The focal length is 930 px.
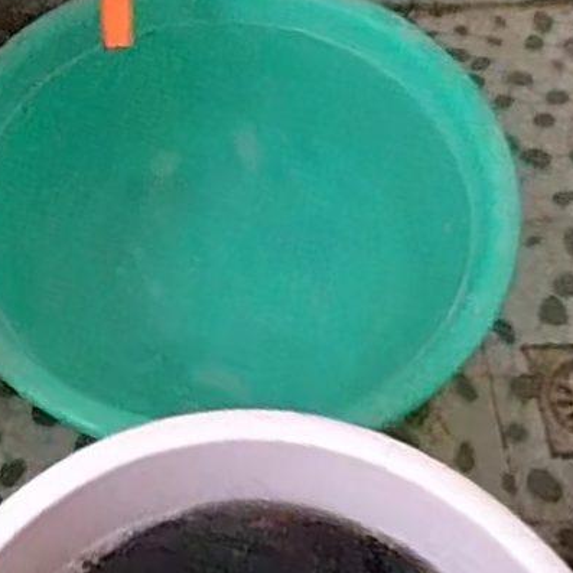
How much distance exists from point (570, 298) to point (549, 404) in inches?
4.47

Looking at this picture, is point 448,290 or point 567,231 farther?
point 567,231

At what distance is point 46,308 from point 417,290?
30.0 centimetres

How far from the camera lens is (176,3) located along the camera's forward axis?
85.4 centimetres

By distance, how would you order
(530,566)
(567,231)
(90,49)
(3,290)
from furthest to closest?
(567,231)
(90,49)
(3,290)
(530,566)

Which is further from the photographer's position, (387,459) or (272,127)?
(272,127)

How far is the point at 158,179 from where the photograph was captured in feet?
2.675

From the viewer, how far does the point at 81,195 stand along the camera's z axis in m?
0.790

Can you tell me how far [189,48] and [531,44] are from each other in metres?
0.466

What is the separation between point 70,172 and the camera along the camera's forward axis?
790mm

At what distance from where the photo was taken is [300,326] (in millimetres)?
777

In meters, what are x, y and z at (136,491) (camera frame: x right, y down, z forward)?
(-0.084, 0.113, 0.529)

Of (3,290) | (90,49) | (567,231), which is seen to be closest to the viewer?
(3,290)

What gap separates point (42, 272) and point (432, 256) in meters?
0.321

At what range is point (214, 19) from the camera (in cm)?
85.7

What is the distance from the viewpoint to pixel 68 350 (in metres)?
0.728

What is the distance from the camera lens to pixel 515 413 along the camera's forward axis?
894 millimetres

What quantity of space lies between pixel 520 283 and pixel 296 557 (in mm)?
520

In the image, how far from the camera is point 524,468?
0.870 metres

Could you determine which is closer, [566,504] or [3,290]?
[3,290]

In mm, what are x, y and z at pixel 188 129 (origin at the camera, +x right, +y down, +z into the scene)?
(-89, -143, 832)

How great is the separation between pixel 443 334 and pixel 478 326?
2.7 cm

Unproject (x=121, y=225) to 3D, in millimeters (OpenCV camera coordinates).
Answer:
(-143, -52, 797)
